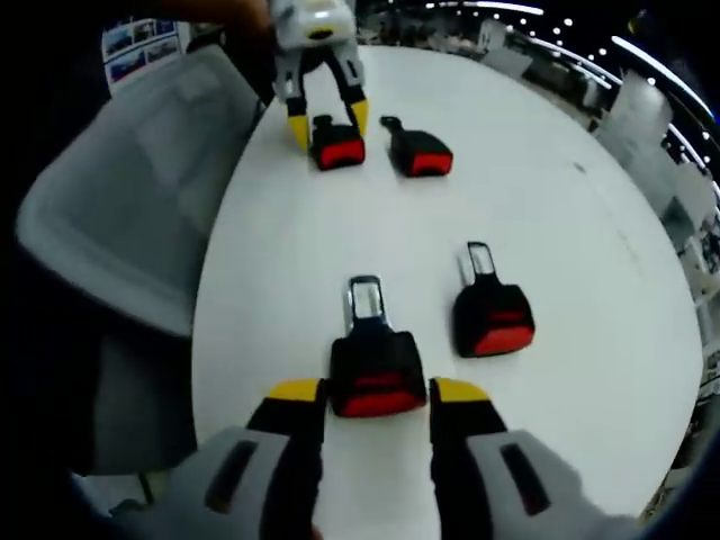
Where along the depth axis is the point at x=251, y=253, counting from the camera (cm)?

17.6 centimetres

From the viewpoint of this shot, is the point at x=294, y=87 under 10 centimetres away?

no

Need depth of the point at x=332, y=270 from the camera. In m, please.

0.170 metres

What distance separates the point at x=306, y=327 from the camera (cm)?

14.9 centimetres

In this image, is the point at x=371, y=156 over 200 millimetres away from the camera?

yes

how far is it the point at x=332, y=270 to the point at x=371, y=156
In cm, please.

15.0 centimetres

